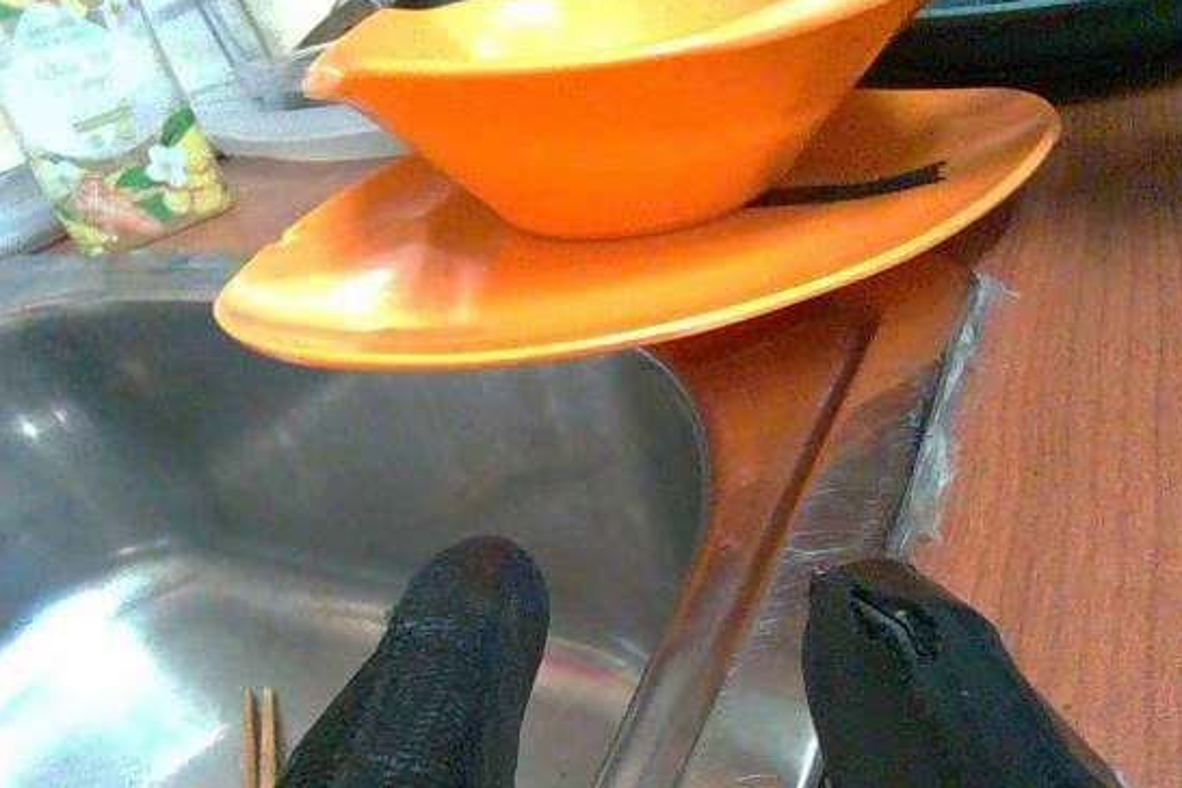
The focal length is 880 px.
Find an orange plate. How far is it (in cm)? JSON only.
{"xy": [401, 276], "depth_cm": 25.5}
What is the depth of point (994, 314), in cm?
20.1
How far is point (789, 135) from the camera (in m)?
0.22
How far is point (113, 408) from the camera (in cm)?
37.5
